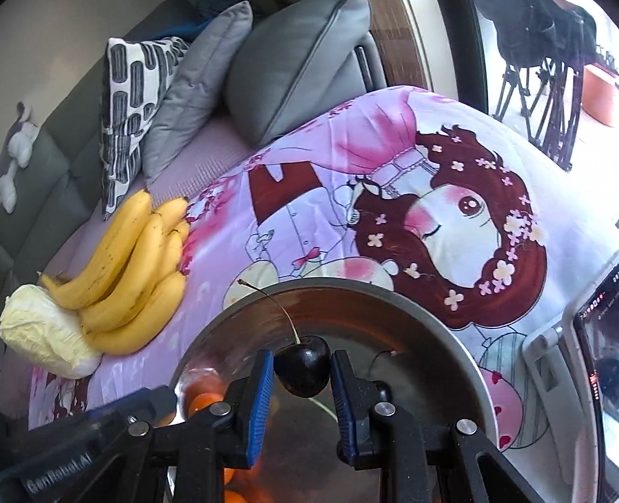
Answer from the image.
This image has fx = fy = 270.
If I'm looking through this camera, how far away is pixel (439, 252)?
18 centimeters
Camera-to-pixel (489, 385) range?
13 centimeters
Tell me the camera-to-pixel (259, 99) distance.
37 centimeters
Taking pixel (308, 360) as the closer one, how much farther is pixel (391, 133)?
16 centimeters
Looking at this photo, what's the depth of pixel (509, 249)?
16 centimeters
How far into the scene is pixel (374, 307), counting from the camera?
16 centimeters
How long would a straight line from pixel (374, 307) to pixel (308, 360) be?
6 centimeters
